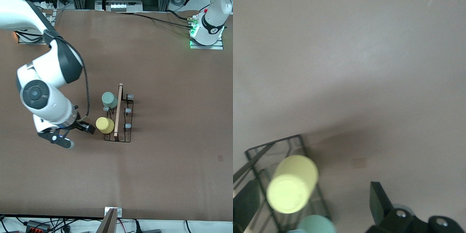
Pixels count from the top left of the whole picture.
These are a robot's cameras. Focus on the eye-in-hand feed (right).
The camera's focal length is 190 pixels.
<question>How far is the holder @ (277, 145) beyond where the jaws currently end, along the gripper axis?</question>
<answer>About 24.3cm.</answer>
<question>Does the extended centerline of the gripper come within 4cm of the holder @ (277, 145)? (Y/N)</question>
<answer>N</answer>
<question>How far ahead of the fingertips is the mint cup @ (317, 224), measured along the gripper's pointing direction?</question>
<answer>Close to 18.7cm.</answer>
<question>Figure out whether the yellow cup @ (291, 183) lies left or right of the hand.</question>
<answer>Left, no doubt.</answer>
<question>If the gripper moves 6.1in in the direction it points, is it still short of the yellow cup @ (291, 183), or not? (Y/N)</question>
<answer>N</answer>
